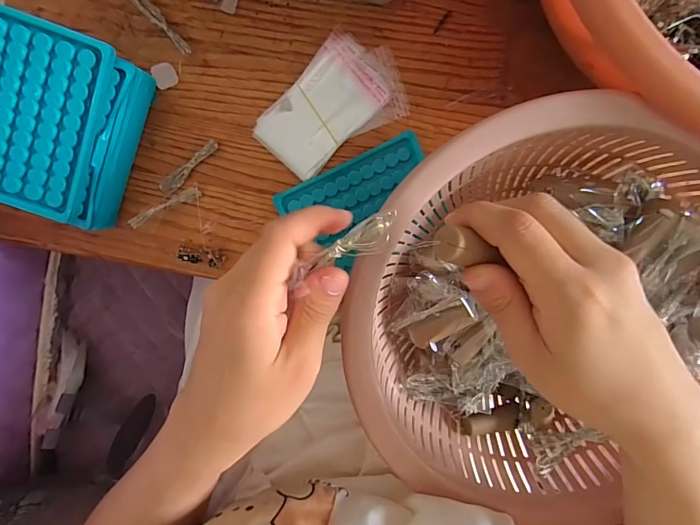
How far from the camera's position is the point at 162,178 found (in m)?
0.354

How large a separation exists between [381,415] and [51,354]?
41.1 centimetres

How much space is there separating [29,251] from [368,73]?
1.261ft

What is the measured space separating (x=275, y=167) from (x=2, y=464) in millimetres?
436

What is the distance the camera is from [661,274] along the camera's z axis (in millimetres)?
265

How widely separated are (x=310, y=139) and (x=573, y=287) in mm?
251

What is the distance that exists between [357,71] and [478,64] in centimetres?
10.1

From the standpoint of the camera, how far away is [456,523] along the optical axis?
0.784 feet

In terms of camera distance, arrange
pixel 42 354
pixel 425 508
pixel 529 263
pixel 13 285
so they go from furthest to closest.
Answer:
pixel 42 354 > pixel 13 285 > pixel 425 508 > pixel 529 263

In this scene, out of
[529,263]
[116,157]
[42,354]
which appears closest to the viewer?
[529,263]

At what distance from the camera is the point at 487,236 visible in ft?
0.567

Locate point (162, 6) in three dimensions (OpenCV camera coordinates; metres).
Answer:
(-0.155, -0.211, 0.335)

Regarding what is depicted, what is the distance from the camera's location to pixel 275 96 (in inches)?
13.47

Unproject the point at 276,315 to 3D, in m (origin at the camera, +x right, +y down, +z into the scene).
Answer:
(-0.032, 0.023, 0.175)

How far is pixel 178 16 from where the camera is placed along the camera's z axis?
338 millimetres

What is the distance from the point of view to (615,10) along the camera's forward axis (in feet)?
0.677

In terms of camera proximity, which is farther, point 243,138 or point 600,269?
point 243,138

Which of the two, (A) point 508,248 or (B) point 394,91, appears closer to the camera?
(A) point 508,248

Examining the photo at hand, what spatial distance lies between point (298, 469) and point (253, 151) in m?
0.260

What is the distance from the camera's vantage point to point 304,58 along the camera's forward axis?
1.128ft

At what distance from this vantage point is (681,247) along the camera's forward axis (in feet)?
0.859

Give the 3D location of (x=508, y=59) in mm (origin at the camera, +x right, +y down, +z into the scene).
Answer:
(132, -169, 340)

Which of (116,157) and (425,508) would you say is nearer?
(425,508)
